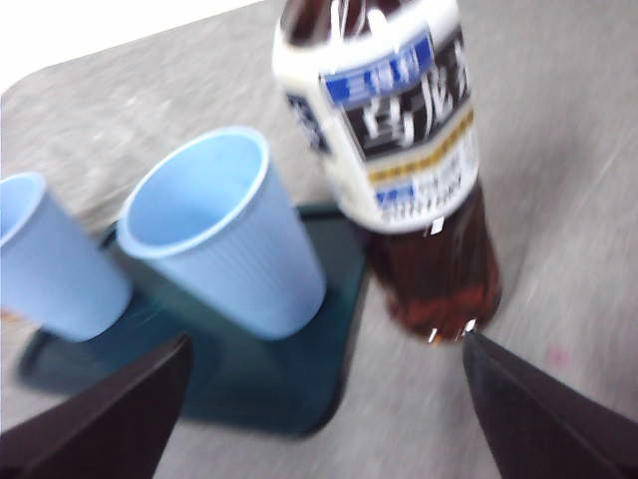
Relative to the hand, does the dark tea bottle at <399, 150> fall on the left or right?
Right.
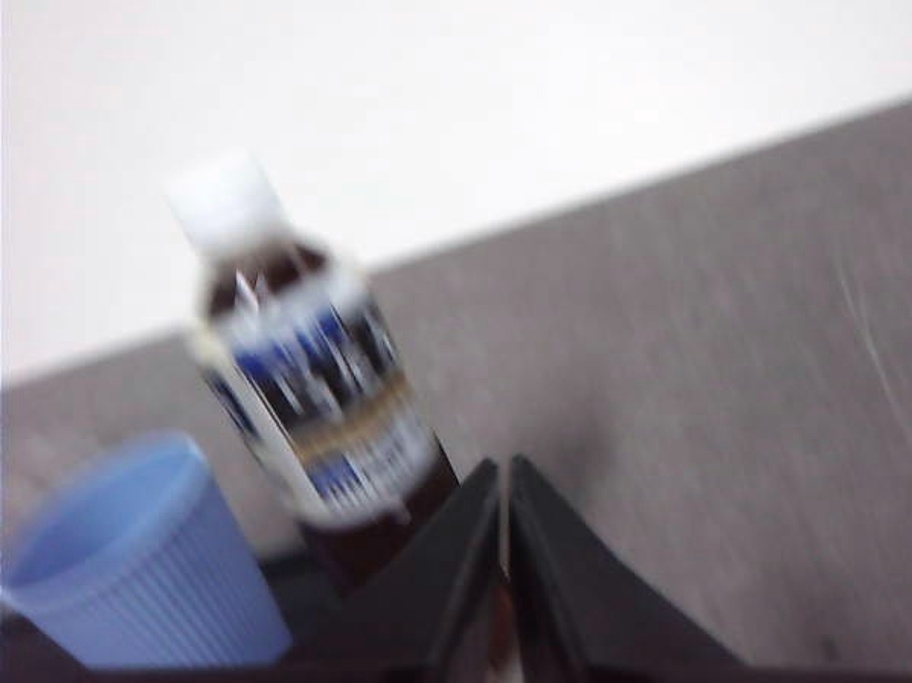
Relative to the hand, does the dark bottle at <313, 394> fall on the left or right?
Left.
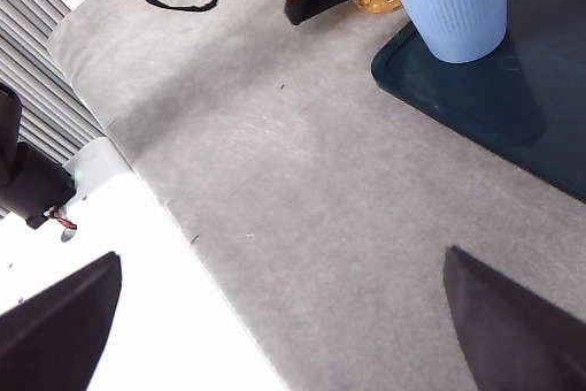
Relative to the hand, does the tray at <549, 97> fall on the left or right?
Right.
